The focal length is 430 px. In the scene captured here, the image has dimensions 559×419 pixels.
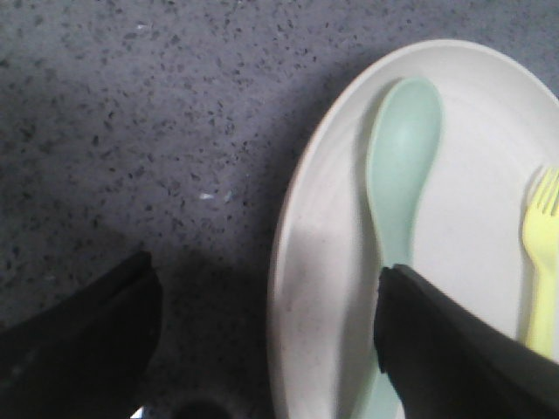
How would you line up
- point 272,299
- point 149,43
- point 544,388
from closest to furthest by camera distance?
point 544,388 → point 272,299 → point 149,43

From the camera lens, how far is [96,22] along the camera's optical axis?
146 mm

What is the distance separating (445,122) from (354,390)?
129 millimetres

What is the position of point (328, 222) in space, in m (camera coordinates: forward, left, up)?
(0.173, -0.020, -0.013)

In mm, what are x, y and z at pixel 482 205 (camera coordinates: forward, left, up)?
(224, -105, -8)

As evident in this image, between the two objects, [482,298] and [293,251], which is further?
[482,298]

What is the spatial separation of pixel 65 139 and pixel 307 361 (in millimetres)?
115

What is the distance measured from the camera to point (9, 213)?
12.5 centimetres

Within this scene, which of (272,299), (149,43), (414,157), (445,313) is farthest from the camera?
(414,157)

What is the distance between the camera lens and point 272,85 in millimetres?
177

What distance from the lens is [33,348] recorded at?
0.067 metres

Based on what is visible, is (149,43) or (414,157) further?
(414,157)

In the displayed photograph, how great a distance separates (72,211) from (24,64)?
48 millimetres

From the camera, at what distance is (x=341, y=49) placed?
0.648 ft

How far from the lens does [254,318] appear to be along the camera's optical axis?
158mm

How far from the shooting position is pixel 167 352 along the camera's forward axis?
141 mm

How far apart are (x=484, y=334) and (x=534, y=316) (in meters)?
0.174

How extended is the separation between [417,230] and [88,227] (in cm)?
14.0

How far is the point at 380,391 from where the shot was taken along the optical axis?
0.529 feet

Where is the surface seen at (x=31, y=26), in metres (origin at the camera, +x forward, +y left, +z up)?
(0.136, 0.078, 0.052)

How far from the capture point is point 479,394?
7.1 cm

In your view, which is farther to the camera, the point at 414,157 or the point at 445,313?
the point at 414,157

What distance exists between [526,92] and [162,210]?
0.609ft
